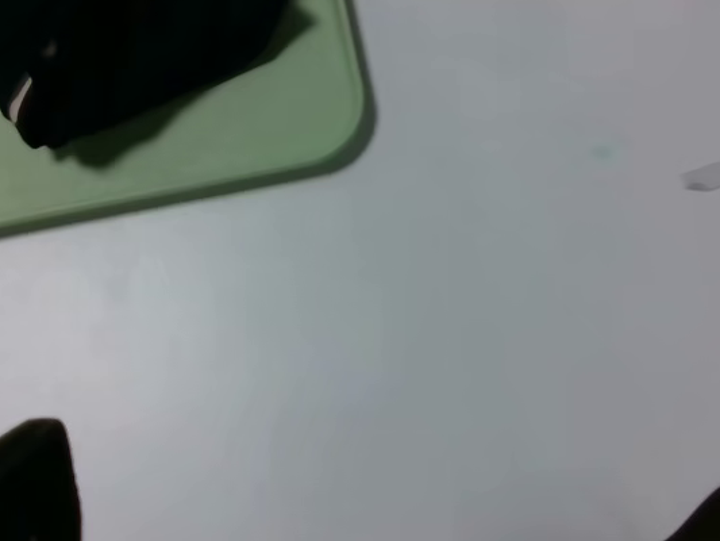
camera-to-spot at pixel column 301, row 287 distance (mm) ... 395
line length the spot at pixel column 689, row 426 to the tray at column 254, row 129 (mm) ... 249
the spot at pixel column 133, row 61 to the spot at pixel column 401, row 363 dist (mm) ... 191
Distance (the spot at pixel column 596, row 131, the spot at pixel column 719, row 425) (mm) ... 150
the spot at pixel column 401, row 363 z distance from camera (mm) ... 387
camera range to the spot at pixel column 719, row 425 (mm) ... 378
